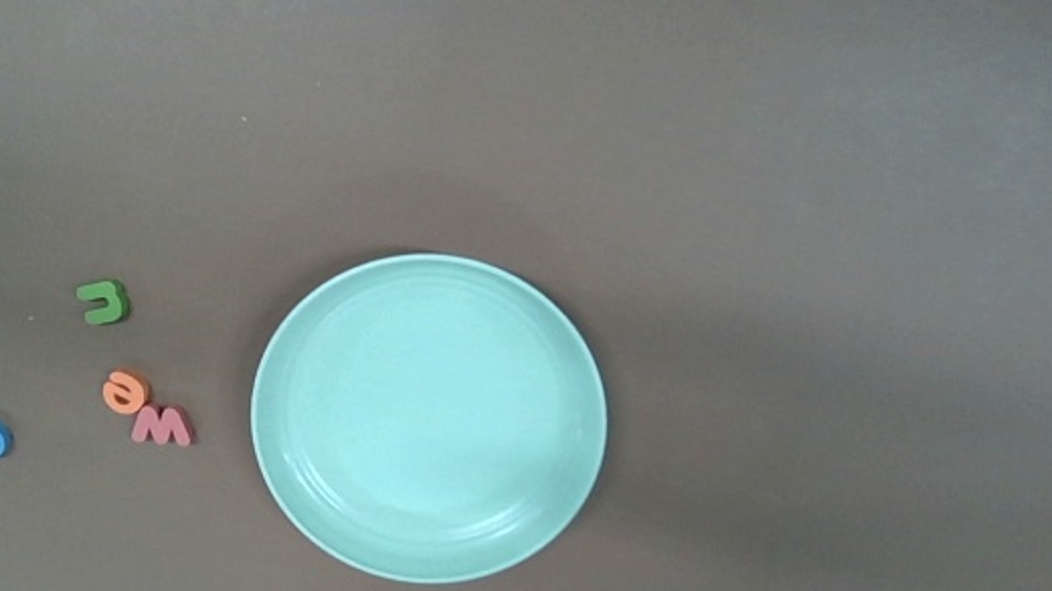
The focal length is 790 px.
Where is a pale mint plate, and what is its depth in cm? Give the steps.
Location: (429, 399)
Endpoints: (251, 418), (605, 418)
Apparent span = 605 - 251 = 354 px
Real span ≈ 19.8 cm
Distance from the camera = focal length × real span / apparent span = 790 × 19.8 / 354 = 44.2 cm
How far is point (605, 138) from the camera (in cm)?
40.6
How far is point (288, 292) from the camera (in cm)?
44.5
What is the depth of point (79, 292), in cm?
44.9
